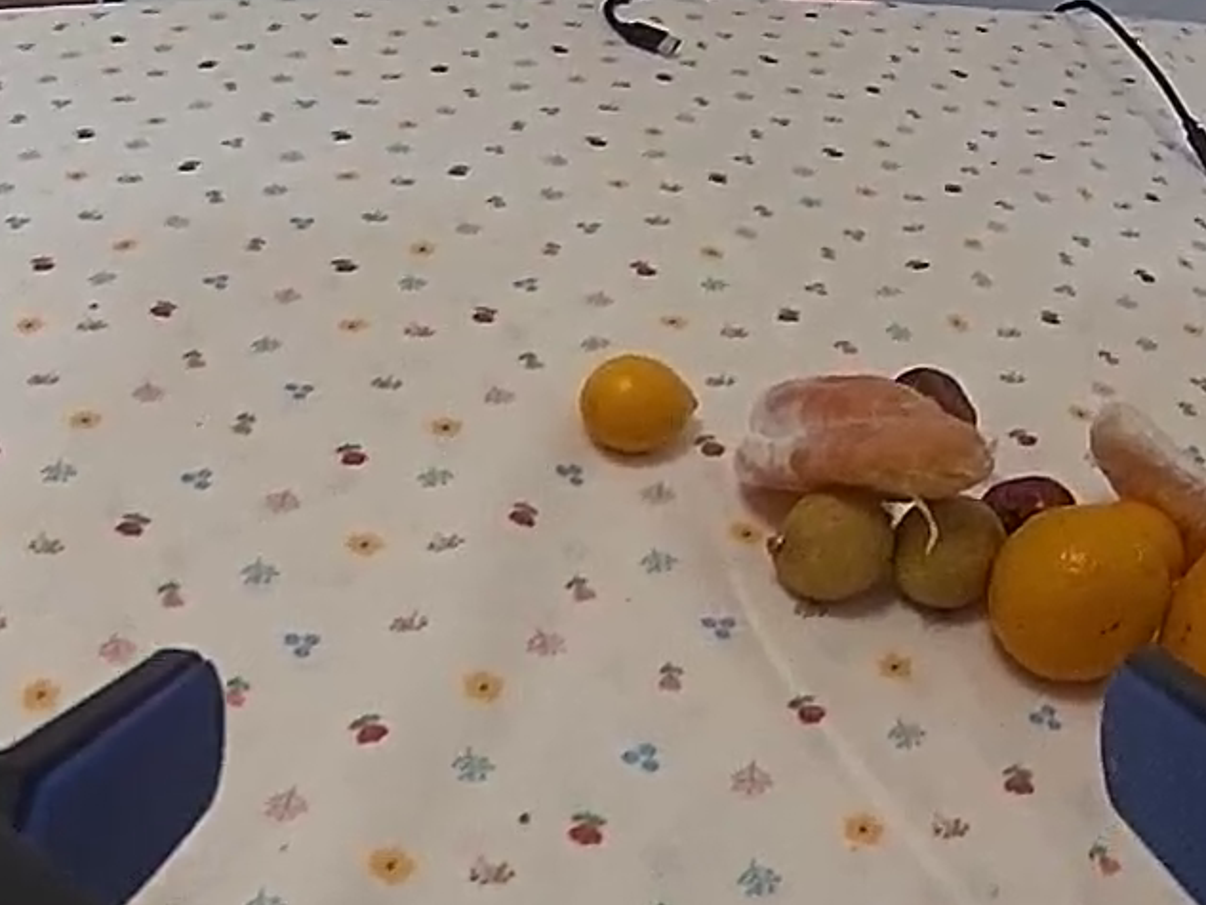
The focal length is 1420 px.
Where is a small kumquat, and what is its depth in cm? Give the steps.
Pixel: (639, 402)
Edge pixels: (578, 405), (698, 405)
Size in pixels = 698 - 578 = 120 px
Real size ~ 2.9 cm
Distance = focal length * real size / size in pixels = 1420 * 2.9 / 120 = 34.3 cm
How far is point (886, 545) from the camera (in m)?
0.304
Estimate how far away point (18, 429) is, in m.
0.315
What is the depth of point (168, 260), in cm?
38.8
